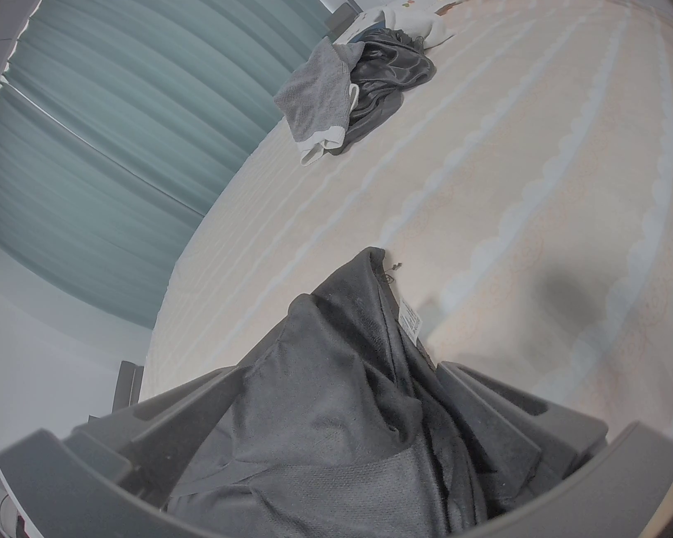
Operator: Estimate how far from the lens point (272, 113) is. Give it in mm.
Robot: 1209
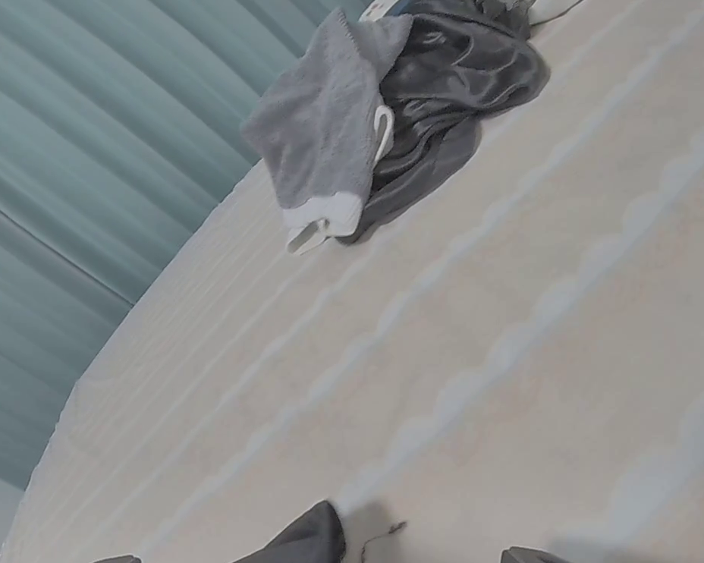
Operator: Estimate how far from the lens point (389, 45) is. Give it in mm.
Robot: 353
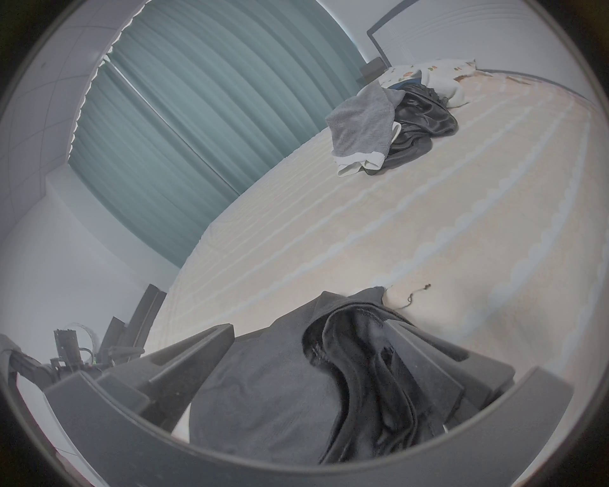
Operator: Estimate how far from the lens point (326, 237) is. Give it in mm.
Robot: 253
